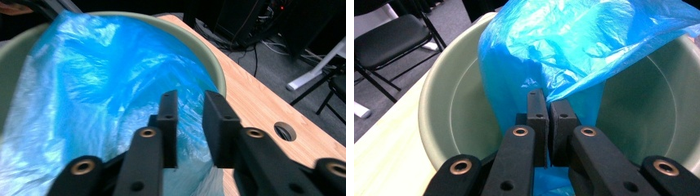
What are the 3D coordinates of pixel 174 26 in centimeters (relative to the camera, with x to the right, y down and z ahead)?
(0.3, -9.3, 23.2)

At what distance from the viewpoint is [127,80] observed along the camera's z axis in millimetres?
146

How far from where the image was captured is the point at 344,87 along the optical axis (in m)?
0.819

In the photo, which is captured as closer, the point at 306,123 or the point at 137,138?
the point at 137,138

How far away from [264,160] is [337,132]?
62.65 inches

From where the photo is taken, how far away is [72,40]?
161 mm

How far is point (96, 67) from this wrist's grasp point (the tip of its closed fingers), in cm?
9.4

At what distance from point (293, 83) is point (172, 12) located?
4.035ft

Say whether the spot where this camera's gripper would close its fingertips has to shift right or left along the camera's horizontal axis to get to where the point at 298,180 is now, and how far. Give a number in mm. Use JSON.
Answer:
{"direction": "right", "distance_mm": 25}

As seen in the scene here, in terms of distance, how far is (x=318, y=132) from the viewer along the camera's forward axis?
15.83 inches

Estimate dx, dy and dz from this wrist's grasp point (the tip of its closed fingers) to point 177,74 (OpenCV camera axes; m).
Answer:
(-0.005, -0.026, 0.036)

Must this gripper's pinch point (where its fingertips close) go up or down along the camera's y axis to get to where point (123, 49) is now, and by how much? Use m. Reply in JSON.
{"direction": "up", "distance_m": 0.053}

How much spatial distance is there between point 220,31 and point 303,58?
2.851 feet

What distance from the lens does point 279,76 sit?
1.525 meters

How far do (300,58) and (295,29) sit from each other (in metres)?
0.339

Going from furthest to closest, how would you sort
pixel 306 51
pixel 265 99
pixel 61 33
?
pixel 306 51 → pixel 265 99 → pixel 61 33

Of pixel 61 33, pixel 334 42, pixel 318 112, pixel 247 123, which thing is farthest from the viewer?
pixel 334 42

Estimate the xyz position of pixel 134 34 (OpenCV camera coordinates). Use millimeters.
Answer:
(-38, -63, 177)

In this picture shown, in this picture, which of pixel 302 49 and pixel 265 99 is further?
pixel 302 49

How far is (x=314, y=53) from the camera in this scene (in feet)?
5.805

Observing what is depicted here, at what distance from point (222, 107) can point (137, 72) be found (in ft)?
0.293

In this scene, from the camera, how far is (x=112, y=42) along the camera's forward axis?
17.1 cm

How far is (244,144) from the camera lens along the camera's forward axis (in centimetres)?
6.5

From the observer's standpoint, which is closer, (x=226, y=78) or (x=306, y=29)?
(x=226, y=78)

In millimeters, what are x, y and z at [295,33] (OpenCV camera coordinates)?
(1070, -555, 1528)

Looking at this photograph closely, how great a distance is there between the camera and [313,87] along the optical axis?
96.4 cm

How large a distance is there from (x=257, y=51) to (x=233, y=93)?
1.534 meters
